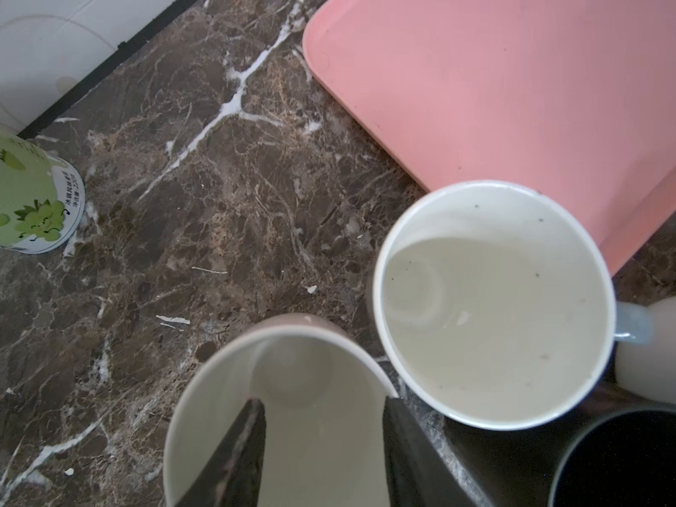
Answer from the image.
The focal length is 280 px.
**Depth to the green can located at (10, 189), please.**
16.5cm

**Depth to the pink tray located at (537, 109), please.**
21.5cm

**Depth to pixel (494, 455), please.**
12.9cm

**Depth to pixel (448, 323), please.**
19.1cm

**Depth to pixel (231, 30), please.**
23.2cm

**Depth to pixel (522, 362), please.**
11.8cm

